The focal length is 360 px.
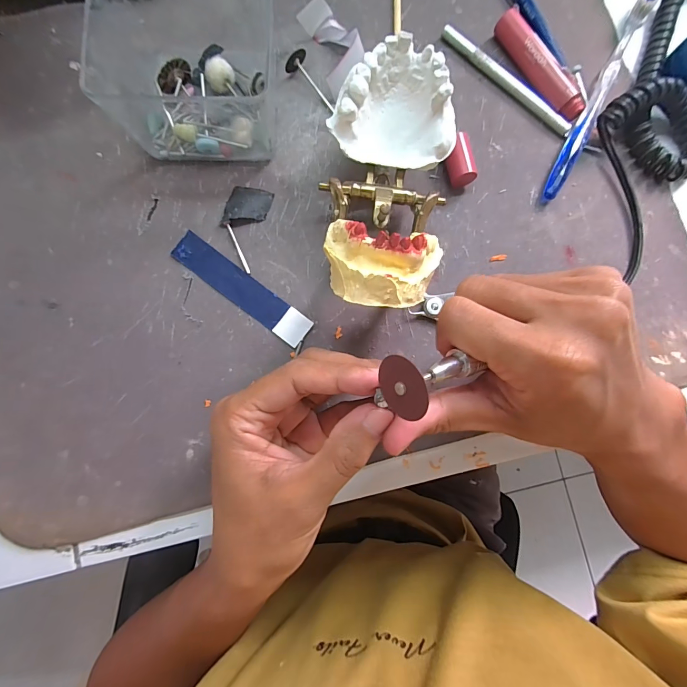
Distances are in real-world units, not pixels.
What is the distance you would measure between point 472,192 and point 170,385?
0.241m

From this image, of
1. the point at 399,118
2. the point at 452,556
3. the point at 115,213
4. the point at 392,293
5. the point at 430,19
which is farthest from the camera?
the point at 452,556

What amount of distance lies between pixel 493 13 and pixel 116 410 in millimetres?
387

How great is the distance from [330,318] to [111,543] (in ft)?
0.631

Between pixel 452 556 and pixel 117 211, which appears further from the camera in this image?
pixel 452 556

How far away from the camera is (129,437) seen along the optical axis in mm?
221

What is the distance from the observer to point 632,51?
27.3 centimetres

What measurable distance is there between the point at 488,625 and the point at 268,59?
0.403 m

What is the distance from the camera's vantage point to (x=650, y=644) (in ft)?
0.754

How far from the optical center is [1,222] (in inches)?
9.23

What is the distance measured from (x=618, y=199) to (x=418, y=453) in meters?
0.228

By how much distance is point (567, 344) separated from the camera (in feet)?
0.425

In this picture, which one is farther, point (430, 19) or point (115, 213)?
point (430, 19)

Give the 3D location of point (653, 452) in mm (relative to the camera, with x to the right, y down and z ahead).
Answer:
(156, 55, 179)

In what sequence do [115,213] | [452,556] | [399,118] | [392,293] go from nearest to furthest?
1. [392,293]
2. [399,118]
3. [115,213]
4. [452,556]

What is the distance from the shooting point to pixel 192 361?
228 mm

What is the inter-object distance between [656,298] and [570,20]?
219 mm

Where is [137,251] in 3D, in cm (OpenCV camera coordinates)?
(-13.6, -6.1, 23.5)

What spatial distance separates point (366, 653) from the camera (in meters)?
0.207

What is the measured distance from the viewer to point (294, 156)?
0.247 meters

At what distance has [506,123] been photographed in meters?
0.256

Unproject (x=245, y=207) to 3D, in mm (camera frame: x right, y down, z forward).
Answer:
(-65, -90, 235)

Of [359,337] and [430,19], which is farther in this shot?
[430,19]
